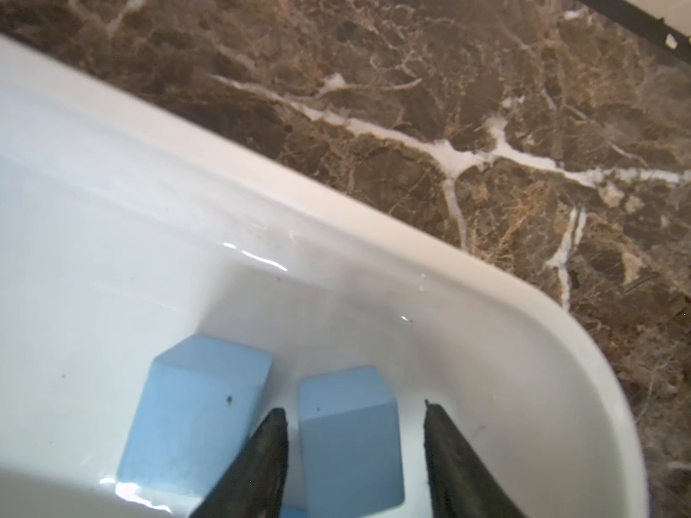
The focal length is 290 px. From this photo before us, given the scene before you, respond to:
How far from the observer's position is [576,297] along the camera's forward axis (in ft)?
0.435

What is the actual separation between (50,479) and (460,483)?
0.130 m

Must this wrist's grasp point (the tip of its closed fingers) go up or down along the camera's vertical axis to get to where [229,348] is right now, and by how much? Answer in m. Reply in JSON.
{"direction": "up", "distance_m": 0.021}

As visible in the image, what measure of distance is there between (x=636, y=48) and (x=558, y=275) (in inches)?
4.62

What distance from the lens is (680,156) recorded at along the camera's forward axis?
14.3 cm

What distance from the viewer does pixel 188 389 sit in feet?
0.262

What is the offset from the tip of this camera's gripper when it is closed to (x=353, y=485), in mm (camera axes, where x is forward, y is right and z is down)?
(-14, -1, 9)

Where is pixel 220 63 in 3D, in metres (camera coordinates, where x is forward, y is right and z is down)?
(0.113, -0.048, -0.070)

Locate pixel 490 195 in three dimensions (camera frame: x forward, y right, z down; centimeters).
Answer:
(12.8, 6.5, -2.6)

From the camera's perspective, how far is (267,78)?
11.5 centimetres

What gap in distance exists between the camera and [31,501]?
0.324 ft

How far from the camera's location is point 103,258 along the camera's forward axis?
102mm

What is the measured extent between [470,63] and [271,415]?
15.3cm

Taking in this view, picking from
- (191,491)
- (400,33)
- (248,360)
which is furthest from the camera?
(400,33)

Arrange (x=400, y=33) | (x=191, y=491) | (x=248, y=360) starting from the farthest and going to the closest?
(x=400, y=33)
(x=248, y=360)
(x=191, y=491)

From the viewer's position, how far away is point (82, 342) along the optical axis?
0.102 metres

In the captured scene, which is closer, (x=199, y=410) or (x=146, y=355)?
(x=199, y=410)

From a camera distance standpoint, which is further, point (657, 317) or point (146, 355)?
point (657, 317)

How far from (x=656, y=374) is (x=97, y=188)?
0.252 metres

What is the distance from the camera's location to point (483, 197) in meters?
0.127

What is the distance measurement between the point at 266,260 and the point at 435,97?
9.7cm

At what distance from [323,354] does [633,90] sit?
0.631 feet

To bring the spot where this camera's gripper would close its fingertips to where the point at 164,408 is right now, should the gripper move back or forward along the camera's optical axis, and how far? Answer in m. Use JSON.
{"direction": "back", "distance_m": 0.017}

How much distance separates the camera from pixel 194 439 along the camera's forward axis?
0.079m

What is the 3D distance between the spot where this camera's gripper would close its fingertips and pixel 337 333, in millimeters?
30

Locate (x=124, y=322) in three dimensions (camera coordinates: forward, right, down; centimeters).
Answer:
(10.3, -7.7, 2.0)

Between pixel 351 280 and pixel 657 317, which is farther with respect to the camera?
pixel 657 317
